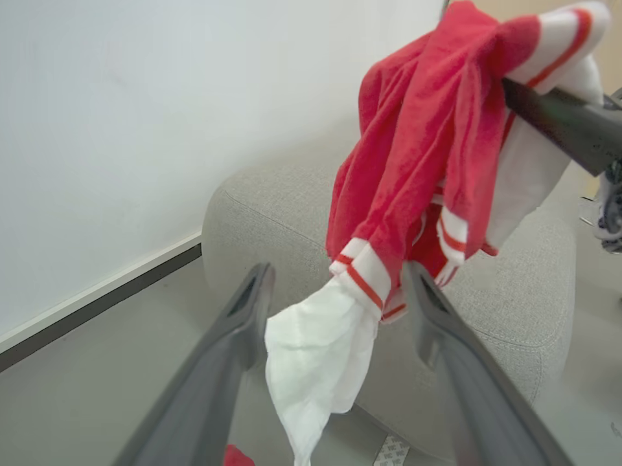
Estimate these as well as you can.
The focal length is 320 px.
Can you tell how far the spot at pixel (607, 370) is from the camera?
Answer:
636 millimeters
Which is closer to where the photo was taken from, the seat near (517, 292) or the spot at pixel (199, 173)?
Answer:
The seat near (517, 292)
Say the depth of the spot at pixel (230, 248).
Answer:
499 millimeters
I want to know how far the spot at pixel (22, 434) is from the camera.
Answer:
482 millimeters
For the spot at pixel (212, 28) and the spot at pixel (197, 408), which is farther from the camera?
Answer:
The spot at pixel (212, 28)
If I'm looking through this camera, how far away is the spot at pixel (526, 343)?
Answer:
326 millimeters
